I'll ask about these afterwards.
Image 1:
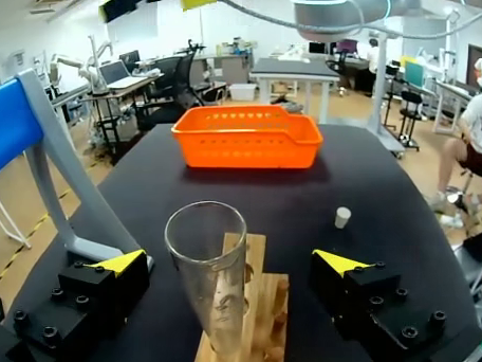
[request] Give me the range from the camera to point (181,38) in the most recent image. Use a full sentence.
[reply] Point (181,38) in the most recent image appears at a camera distance of 14.4 feet.
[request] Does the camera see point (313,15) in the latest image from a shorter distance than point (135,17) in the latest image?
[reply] Yes
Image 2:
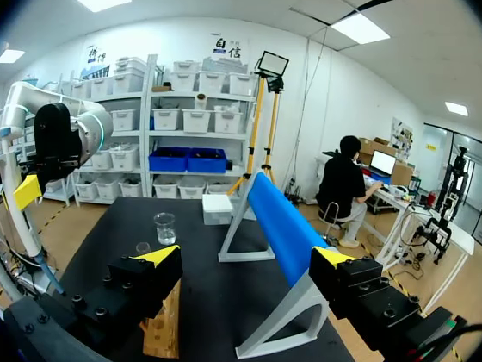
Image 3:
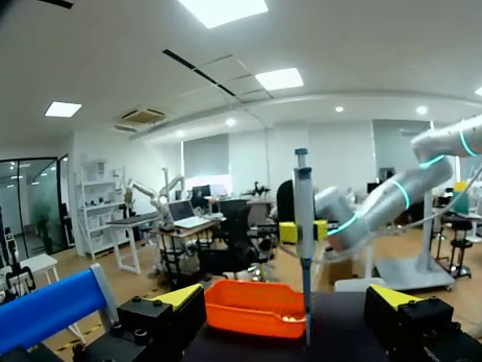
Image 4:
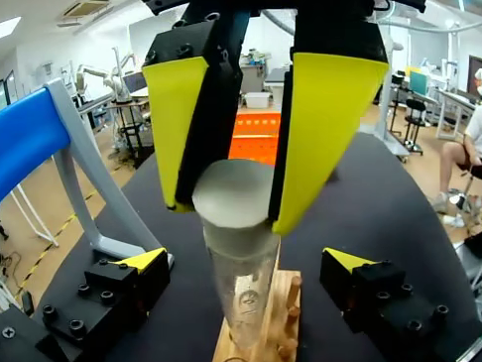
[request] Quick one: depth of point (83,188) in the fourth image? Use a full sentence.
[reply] The camera is separated from point (83,188) in the fourth image by 6.2 feet.
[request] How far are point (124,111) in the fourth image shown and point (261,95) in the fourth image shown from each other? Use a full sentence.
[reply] A string stretched from point (124,111) in the fourth image shown to point (261,95) in the fourth image shown would measure 7.5 feet.
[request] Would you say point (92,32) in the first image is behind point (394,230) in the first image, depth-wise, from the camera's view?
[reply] Yes
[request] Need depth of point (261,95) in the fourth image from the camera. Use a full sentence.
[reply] From the lens, point (261,95) in the fourth image is about 11.2 feet away.
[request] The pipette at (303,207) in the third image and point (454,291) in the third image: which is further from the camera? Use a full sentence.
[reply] For the pipette at (303,207) in the third image versus point (454,291) in the third image, the deeper object is point (454,291) in the third image.
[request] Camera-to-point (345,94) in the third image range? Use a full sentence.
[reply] The estimated depth of point (345,94) in the third image from the camera is 10.6 feet.
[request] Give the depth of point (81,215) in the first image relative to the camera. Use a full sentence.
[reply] The depth of point (81,215) in the first image is 1.1 feet.
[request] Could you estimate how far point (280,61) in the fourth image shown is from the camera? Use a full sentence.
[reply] Point (280,61) in the fourth image shown sits 14.1 feet from the camera.
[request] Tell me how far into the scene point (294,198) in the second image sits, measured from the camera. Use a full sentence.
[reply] The depth of point (294,198) in the second image is 9.0 feet.
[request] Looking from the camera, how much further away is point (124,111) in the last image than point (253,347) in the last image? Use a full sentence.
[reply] The depth gap between point (253,347) in the last image and the farther point (124,111) in the last image is 6.2 feet.
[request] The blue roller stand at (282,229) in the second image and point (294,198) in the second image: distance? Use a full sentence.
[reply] The straight-line distance between the blue roller stand at (282,229) in the second image and point (294,198) in the second image is 8.6 feet.
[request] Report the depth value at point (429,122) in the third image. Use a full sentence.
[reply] Relative to the camera, point (429,122) in the third image sits at a depth of 13.0 feet.
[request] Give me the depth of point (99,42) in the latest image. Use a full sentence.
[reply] The estimated depth of point (99,42) in the latest image from the camera is 12.0 feet.
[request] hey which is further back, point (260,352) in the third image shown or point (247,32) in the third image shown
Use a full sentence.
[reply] Depth comparison of point (260,352) in the third image shown and point (247,32) in the third image shown: the farther is point (247,32) in the third image shown.
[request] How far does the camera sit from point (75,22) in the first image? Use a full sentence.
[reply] The depth of point (75,22) in the first image is 10.8 feet.
